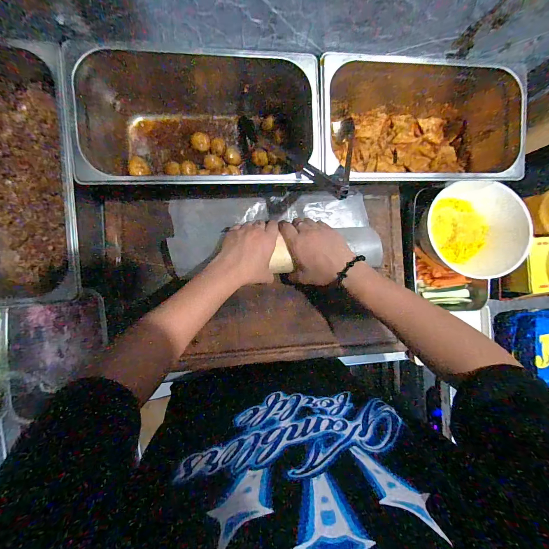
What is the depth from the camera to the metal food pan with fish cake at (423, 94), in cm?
47.7
